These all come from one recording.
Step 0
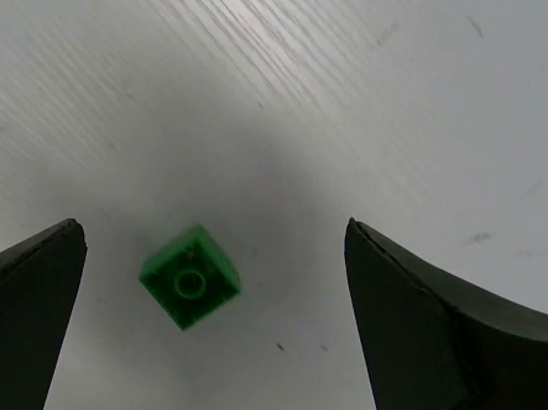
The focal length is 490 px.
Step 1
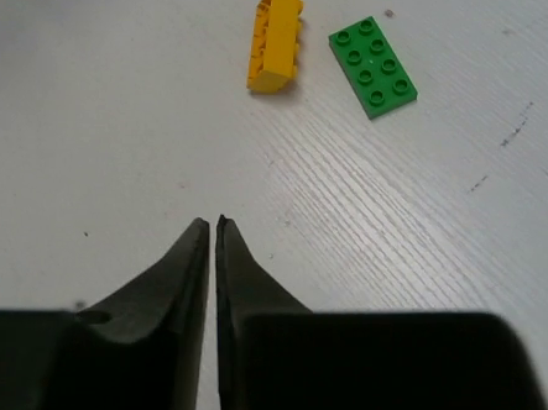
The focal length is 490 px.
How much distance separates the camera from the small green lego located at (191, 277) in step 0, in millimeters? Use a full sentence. Judging by eye, the small green lego located at (191, 277) in step 0 is 209 mm from the camera.
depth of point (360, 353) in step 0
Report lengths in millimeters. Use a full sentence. The distance between the camera and point (360, 353) in step 0 comes out to 252 mm.
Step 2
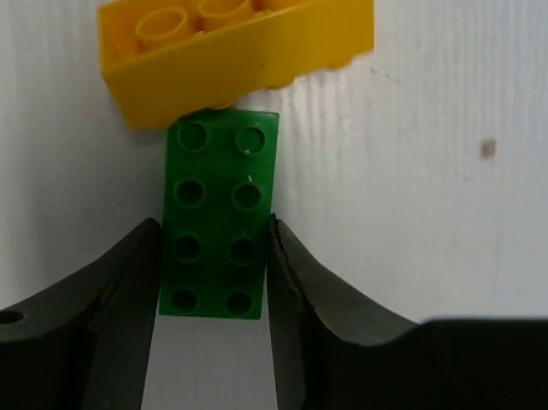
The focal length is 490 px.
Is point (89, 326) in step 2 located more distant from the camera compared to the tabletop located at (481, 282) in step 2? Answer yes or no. No
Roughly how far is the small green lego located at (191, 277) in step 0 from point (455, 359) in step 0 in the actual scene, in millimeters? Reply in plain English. Straight-line distance, the small green lego located at (191, 277) in step 0 to point (455, 359) in step 0: 145 mm.
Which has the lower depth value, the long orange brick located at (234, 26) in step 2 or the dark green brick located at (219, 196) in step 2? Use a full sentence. Between the long orange brick located at (234, 26) in step 2 and the dark green brick located at (219, 196) in step 2, the lens is nearest to the long orange brick.
